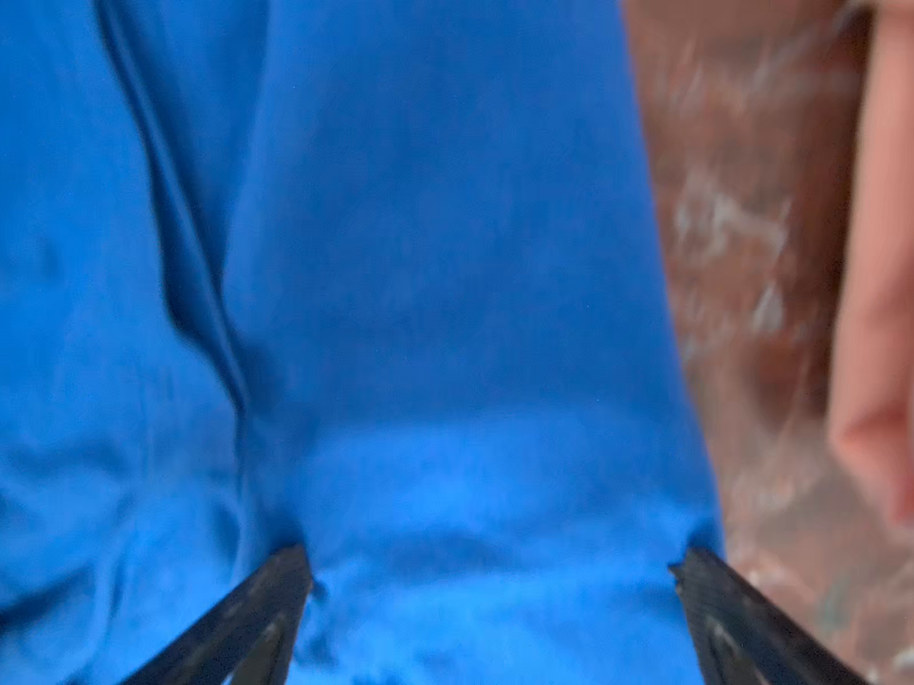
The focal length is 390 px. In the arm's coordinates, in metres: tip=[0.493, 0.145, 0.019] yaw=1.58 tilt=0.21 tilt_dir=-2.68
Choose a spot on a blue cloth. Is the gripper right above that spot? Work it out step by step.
Blue cloth: pixel (311, 305)
Where the gripper would land: (485, 565)
Gap right in the picture ≈ -0.037 m
Gap up in the picture ≈ 0.059 m
Picture right, in the arm's axes = (cos(yaw), sin(yaw)) = (cos(1.58), sin(1.58)) = (-0.009, 1.000)
Picture up, in the arm's axes = (-sin(yaw), cos(yaw)) = (-1.000, -0.009)
Move = gap right · picture right + gap up · picture up = -0.037 · (-0.009, 1.000) + 0.059 · (-1.000, -0.009) = (-0.059, -0.038) m
New position = tip + move = (0.493, 0.145) + (-0.059, -0.038) = (0.434, 0.107) m
Distance to move = √((-0.059)² + (-0.038)²) = 0.070 m
Lined up (within 0.02 m)? 0.070 ≥ 0.02, so no
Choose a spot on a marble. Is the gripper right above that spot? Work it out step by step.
Marble: pixel (749, 69)
Where the gripper would land: (485, 565)
Gap right in the picture ≈ 0.047 m
Gap up in the picture ≈ 0.100 m
Picture right, in the arm's axes = (cos(yaw), sin(yaw)) = (cos(1.58), sin(1.58)) = (-0.009, 1.000)
Picture up, in the arm's axes = (-sin(yaw), cos(yaw)) = (-1.000, -0.009)
Move = gap right · picture right + gap up · picture up = 0.047 · (-0.009, 1.000) + 0.100 · (-1.000, -0.009) = (-0.100, 0.046) m
New position = tip + move = (0.493, 0.145) + (-0.100, 0.046) = (0.393, 0.191) m
Distance to move = √((-0.100)² + 0.046²) = 0.110 m
Lined up (within 0.02 m)? 0.110 ≥ 0.02, so no
